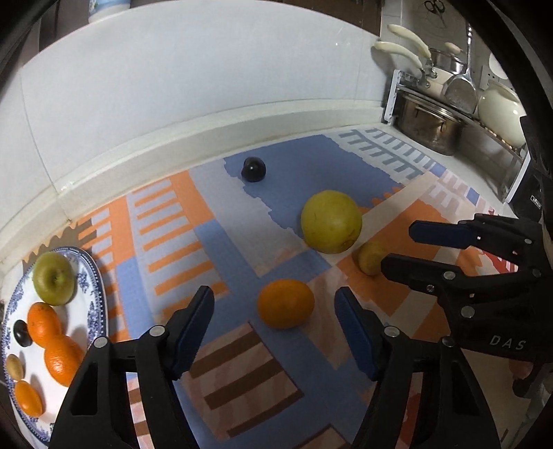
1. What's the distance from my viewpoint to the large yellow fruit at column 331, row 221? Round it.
15 cm.
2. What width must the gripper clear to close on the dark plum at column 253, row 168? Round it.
3 cm.
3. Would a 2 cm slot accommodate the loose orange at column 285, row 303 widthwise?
Nope.
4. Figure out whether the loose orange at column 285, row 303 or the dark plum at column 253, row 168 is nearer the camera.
The loose orange.
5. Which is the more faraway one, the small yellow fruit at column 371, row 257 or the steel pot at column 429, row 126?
The steel pot.
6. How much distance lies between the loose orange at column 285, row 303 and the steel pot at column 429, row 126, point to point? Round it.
53 cm.
